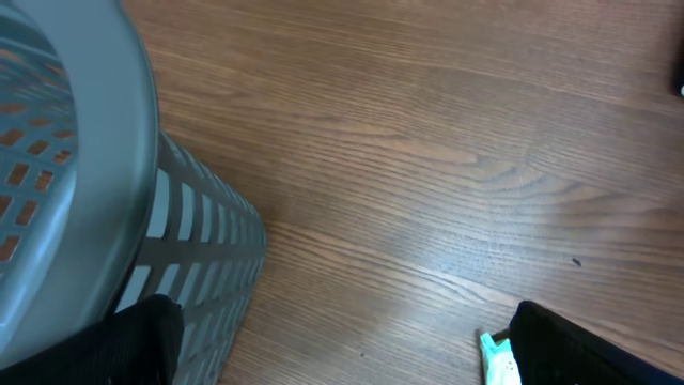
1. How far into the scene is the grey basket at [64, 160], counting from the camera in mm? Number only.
299
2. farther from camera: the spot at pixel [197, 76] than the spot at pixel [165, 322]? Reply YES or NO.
YES
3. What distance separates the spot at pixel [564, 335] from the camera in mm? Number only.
74
